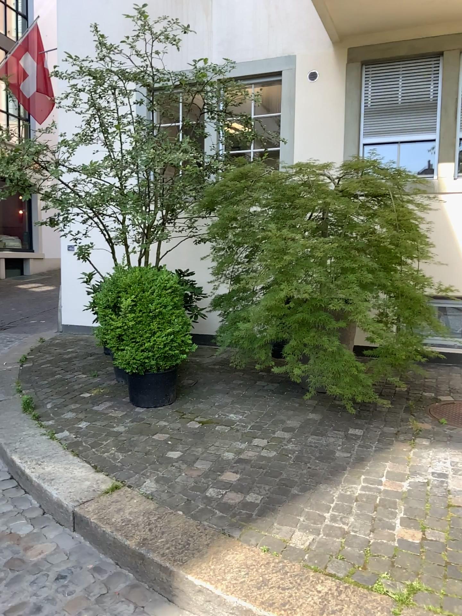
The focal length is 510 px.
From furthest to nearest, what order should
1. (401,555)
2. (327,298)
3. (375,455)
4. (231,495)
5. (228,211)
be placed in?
(228,211)
(327,298)
(375,455)
(231,495)
(401,555)

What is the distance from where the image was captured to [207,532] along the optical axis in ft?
7.44

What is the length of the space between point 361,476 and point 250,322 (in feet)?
4.94

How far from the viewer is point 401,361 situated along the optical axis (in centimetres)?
380

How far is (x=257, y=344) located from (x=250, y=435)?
87cm

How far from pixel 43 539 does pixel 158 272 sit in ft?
6.93

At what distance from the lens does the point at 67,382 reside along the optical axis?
4500 millimetres

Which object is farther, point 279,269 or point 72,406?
point 72,406

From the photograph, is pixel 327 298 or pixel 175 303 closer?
pixel 327 298

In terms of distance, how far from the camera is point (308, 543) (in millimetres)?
2170

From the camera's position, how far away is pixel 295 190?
11.9 feet

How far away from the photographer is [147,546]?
7.17 feet

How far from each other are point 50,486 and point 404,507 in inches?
70.7

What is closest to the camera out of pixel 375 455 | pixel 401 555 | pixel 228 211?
pixel 401 555

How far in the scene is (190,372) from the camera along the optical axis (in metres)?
4.77

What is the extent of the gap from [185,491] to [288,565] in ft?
2.46

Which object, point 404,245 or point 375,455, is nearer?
point 375,455

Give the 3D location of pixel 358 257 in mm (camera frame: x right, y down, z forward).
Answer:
(879, -338, 3564)

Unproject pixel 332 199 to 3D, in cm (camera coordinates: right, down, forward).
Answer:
(69, -73, 352)

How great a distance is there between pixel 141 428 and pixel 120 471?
0.64 metres

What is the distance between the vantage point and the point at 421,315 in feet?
12.3

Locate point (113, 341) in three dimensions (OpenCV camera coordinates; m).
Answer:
(-0.88, 0.26, 3.80)

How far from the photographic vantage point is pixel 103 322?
3.81m
